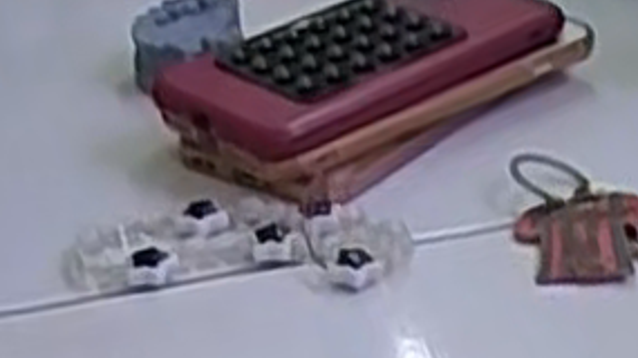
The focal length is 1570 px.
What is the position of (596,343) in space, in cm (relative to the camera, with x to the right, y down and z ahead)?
(8.8, 5.2, 49.6)

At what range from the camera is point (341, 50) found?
56.7 centimetres

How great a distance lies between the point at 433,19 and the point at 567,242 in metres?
0.133

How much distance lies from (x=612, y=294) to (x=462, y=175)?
90mm

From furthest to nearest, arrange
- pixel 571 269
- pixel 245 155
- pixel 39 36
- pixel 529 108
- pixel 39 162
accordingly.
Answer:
pixel 39 36, pixel 39 162, pixel 529 108, pixel 245 155, pixel 571 269

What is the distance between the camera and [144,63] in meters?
0.640

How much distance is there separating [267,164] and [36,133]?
0.184 meters

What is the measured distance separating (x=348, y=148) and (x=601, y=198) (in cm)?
8.9

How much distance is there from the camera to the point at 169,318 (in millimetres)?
487

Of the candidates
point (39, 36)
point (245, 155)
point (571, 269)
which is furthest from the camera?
point (39, 36)

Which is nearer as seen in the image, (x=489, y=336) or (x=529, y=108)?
(x=489, y=336)

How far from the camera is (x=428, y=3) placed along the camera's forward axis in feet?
1.977

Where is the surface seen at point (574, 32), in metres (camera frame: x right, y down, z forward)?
(0.099, -0.057, 0.603)

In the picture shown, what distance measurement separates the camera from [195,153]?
0.563 meters

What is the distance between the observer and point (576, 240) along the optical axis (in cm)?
48.8

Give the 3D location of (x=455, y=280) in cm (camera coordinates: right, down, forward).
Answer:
(4.3, 3.2, 49.3)

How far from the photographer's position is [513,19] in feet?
1.937

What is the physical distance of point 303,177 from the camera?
0.531m

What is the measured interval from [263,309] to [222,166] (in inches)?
3.14

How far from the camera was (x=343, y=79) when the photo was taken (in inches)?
22.20

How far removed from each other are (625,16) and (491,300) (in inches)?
10.95

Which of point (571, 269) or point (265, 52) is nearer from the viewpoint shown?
point (571, 269)
